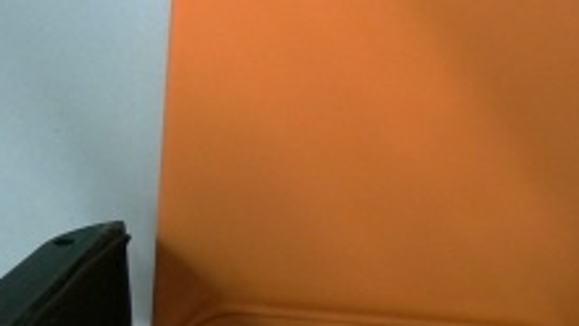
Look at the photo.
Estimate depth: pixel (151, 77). It's roughly 0.107 meters from the lens.
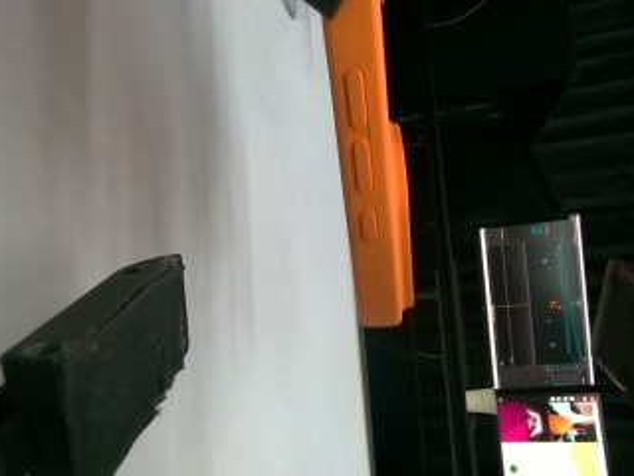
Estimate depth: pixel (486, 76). It's roughly 1.380 meters from the lens.
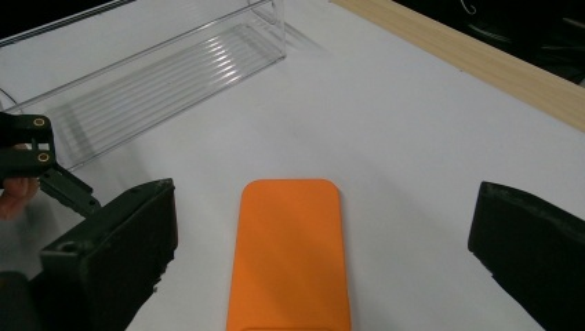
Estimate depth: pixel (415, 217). It's roughly 0.224 meters from the lens.
